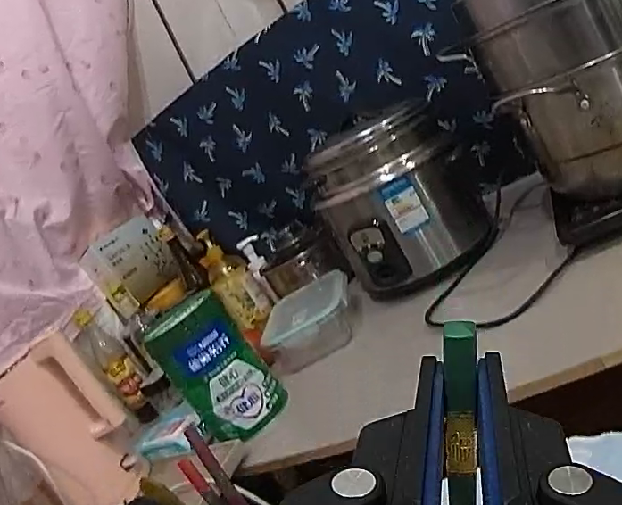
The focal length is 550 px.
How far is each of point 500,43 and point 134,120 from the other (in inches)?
37.74

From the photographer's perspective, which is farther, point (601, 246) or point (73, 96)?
point (73, 96)

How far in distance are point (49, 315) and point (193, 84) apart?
2.052 ft

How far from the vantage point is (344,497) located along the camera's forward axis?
7.6 centimetres

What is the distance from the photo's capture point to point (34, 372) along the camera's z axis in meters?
0.653

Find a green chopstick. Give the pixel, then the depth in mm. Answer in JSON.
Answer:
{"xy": [459, 352], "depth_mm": 109}

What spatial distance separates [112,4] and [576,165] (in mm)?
1107

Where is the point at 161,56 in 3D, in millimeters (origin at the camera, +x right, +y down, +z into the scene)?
(-388, -463, 1268)

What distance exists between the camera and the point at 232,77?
3.635 feet

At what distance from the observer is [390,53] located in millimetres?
969

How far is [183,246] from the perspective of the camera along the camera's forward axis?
3.751 feet

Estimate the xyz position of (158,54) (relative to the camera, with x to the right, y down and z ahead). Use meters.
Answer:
(-0.396, -0.468, 1.270)

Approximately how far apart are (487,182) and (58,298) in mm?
871

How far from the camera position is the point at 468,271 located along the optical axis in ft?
2.597

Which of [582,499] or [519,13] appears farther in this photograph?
[519,13]

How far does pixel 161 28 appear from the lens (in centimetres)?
124.1

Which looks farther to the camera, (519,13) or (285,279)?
(285,279)

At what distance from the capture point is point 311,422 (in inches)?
26.30
